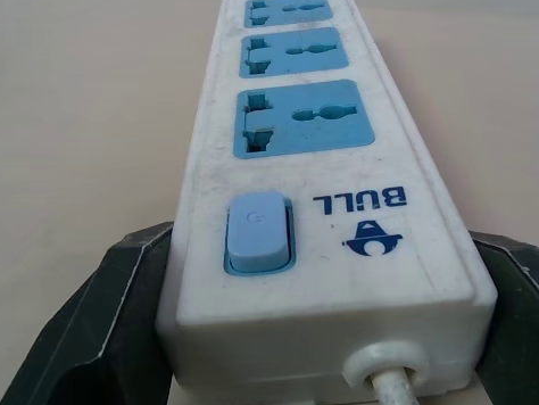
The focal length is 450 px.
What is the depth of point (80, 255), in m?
0.122
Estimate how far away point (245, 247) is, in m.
0.075
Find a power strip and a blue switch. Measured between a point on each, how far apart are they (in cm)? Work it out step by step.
Power strip: at (325, 267), depth ≈ 7.5 cm
Blue switch: at (257, 237), depth ≈ 7.7 cm
Difference across the image ≈ 1.3 cm
Depth difference = 7.7 - 7.5 = 0.2 cm
Total distance = √(difference across the image² + depth difference²) = √(1.3² + 0.2²) = 1.3 cm
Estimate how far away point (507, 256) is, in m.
0.072
